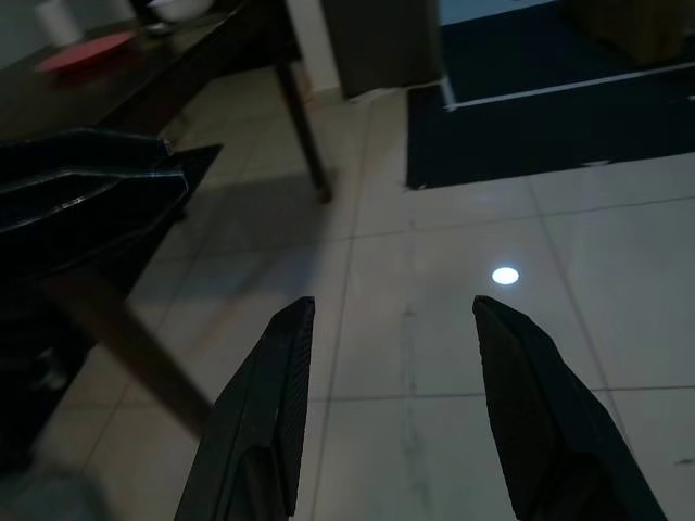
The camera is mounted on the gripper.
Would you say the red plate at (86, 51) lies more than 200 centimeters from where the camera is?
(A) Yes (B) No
B

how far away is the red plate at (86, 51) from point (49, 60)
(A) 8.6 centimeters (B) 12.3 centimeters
A

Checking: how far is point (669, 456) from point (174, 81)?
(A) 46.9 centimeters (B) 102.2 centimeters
B

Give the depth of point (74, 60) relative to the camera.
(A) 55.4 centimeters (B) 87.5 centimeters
B

